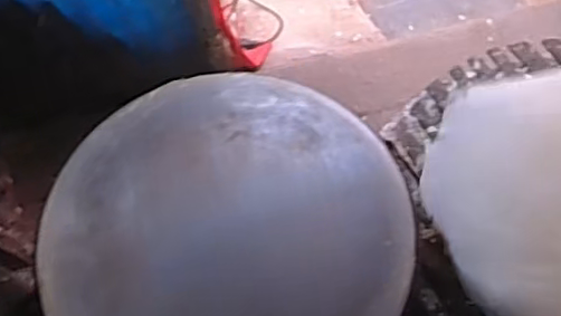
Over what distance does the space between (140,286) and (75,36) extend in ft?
3.107

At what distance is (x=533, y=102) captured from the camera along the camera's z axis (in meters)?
0.739

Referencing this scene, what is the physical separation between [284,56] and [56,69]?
0.572 meters

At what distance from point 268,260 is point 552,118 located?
0.364 m

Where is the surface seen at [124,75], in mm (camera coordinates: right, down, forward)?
(-355, -187, 1509)

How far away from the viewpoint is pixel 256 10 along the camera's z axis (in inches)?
74.60

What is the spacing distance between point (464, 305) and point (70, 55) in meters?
1.060

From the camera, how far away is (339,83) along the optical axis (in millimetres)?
1644

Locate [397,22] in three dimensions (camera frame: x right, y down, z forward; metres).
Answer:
(0.366, -0.418, 2.013)

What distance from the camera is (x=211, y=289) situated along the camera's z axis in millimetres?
621

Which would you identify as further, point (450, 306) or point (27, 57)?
point (27, 57)

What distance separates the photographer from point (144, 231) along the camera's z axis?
64.8 centimetres

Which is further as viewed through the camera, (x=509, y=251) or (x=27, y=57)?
(x=27, y=57)

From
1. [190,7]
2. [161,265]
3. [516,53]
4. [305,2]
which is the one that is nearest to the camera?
[161,265]

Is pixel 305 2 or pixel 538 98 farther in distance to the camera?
pixel 305 2

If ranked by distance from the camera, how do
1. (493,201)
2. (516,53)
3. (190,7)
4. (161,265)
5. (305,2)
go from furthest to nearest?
(305,2) → (190,7) → (516,53) → (493,201) → (161,265)

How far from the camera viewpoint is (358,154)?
26.98 inches

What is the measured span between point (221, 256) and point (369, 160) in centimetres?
18.7

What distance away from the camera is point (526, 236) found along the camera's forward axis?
2.217 ft

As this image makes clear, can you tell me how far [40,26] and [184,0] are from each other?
0.299m

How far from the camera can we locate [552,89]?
0.740 m

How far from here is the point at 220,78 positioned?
0.739 meters

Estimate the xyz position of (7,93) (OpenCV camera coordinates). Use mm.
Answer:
(-588, -137, 1432)
